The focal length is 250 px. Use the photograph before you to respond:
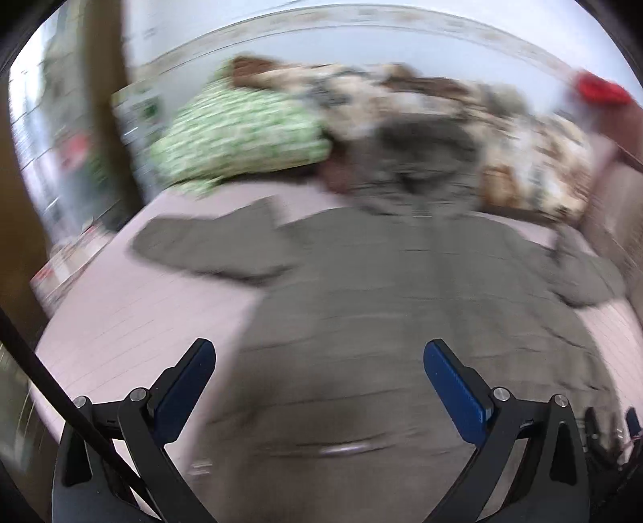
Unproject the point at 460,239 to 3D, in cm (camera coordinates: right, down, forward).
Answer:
(25.2, -5.3, 39.2)

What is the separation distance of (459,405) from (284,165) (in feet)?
1.90

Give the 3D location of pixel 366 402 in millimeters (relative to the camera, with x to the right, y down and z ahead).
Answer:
(43, 124, 203)

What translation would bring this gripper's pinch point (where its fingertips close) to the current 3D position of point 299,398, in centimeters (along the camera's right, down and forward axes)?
(-1.9, 8.6, 7.9)

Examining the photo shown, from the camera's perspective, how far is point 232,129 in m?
0.50

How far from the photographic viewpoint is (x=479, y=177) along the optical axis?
0.43 meters

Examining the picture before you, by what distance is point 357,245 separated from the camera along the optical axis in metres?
0.39

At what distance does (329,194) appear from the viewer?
58.5cm

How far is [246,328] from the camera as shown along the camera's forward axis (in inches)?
10.45

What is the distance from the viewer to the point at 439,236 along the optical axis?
1.313 ft

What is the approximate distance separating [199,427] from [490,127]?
0.83 meters

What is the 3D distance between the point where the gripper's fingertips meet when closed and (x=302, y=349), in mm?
130

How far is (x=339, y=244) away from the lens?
15.22 inches

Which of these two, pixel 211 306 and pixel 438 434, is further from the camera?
pixel 211 306

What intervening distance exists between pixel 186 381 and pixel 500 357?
1.003 feet

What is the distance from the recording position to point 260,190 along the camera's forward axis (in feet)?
1.92

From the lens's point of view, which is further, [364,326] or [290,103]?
[290,103]

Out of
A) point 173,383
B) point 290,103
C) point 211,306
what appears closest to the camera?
point 173,383

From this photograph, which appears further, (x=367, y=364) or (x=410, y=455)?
(x=367, y=364)

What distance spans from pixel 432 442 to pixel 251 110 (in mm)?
668

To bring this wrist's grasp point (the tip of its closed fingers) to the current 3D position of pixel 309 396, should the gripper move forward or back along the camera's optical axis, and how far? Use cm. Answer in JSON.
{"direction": "forward", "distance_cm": 8.0}

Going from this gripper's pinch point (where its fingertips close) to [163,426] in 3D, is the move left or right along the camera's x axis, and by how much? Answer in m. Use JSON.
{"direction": "left", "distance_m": 0.050}

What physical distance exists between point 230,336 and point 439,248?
0.35 m

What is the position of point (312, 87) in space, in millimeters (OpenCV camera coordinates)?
(-16, -418, 456)

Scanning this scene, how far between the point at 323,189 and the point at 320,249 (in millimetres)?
291

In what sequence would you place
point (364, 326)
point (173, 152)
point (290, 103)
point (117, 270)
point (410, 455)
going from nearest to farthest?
1. point (410, 455)
2. point (364, 326)
3. point (117, 270)
4. point (290, 103)
5. point (173, 152)

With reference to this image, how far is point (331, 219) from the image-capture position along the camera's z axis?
0.45 m
